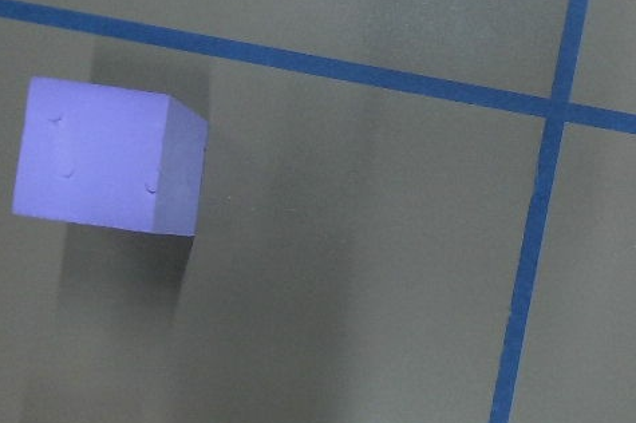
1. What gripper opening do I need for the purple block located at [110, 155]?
Looks like 8.0 cm.
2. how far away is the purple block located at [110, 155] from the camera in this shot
Looks like 26.4 cm.
